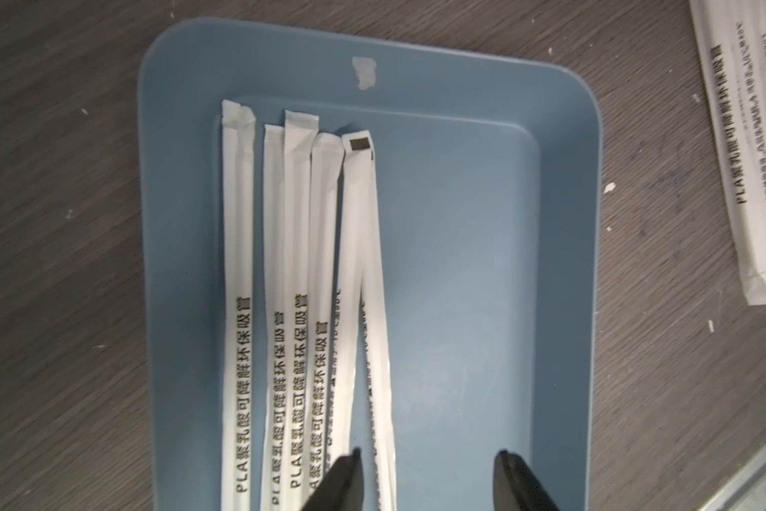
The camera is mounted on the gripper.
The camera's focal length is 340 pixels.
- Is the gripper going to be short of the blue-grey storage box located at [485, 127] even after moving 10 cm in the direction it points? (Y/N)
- Y
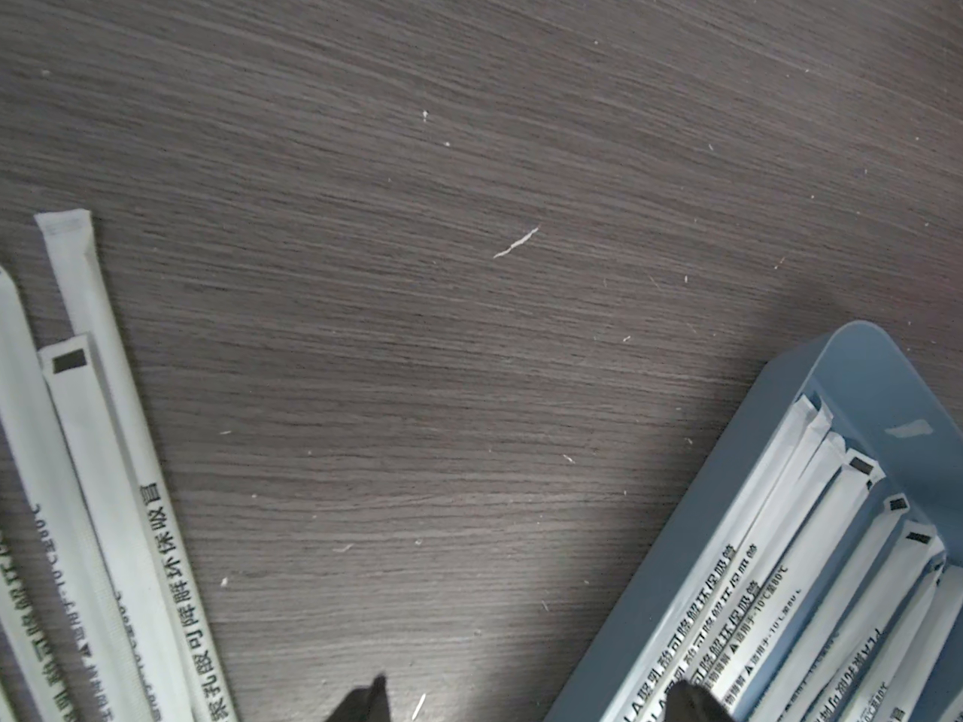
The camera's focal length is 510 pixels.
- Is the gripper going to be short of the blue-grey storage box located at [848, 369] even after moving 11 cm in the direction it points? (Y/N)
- Y
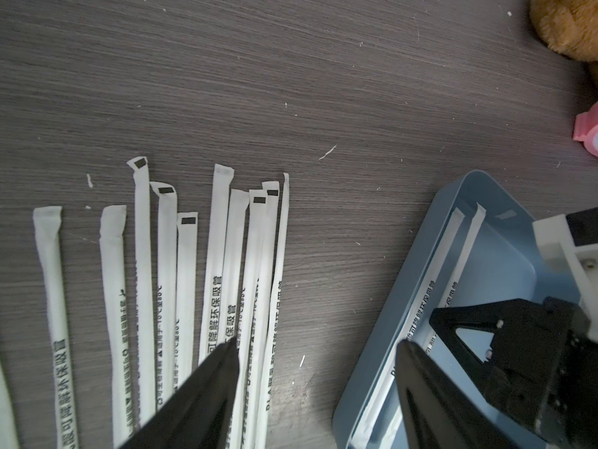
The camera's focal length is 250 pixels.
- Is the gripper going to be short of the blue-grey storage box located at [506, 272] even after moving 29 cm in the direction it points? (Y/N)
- N
